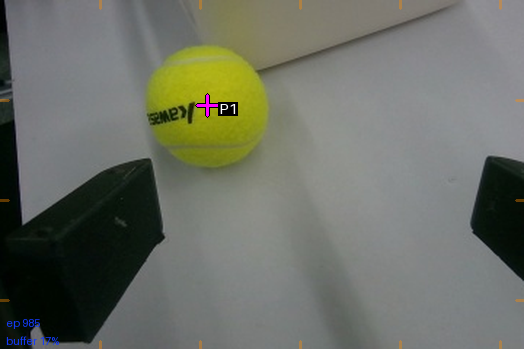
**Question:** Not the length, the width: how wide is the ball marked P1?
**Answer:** 63 mm.

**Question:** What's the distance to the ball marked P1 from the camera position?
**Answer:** 152 mm.

